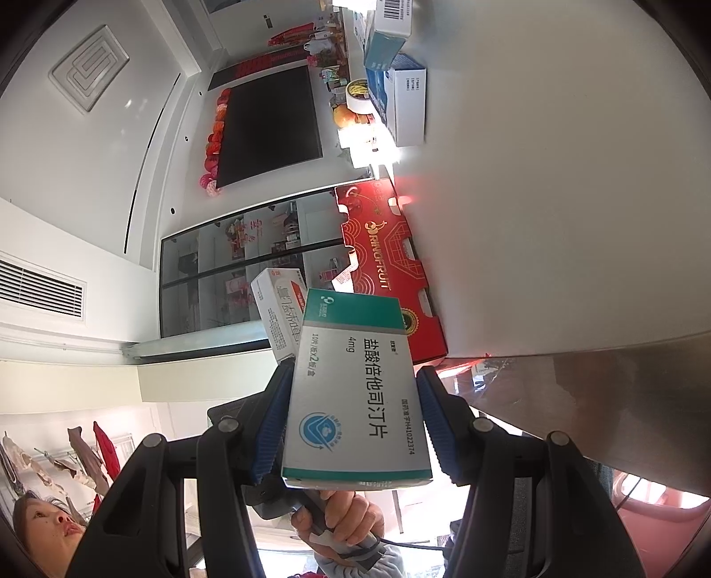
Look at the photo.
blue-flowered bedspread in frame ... nope
